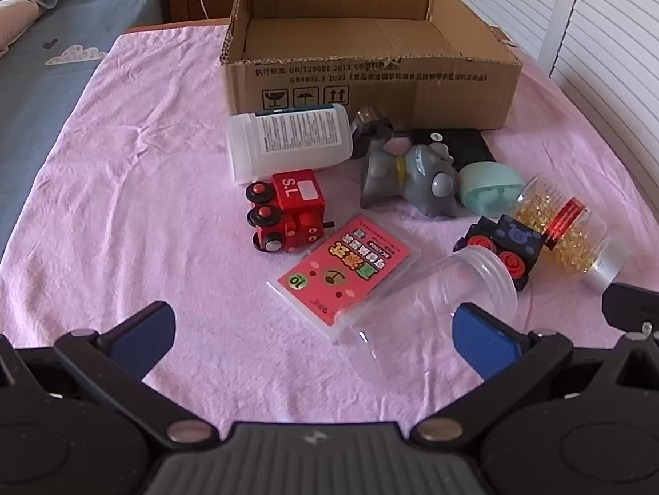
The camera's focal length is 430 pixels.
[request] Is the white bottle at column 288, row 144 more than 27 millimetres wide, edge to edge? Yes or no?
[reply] Yes.
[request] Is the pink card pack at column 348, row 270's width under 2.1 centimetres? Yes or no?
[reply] No.
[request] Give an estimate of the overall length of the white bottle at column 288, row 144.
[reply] Probably 84 millimetres.
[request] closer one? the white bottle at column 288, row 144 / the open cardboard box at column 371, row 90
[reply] The white bottle sits closer.
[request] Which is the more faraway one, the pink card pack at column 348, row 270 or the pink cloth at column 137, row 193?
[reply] The pink cloth, by depth.
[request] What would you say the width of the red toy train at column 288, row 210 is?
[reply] I'd put it at 51 millimetres.
